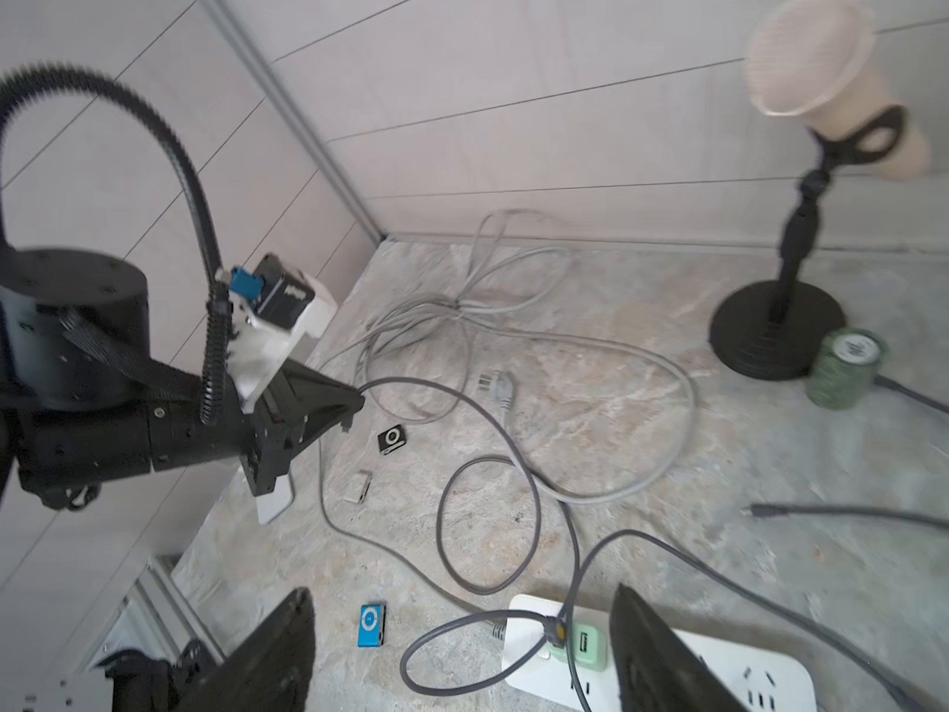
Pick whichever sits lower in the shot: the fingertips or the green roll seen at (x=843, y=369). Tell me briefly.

The fingertips are lower in the shot.

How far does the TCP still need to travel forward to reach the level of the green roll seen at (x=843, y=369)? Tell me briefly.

24.2 centimeters in the pointing direction.

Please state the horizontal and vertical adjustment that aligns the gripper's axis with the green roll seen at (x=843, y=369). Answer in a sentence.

Move the gripper 32.3 centimeters to the right and 5.5 centimeters down.

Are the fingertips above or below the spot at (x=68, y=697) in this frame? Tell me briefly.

The fingertips appear above the spot at (x=68, y=697) in the frame.

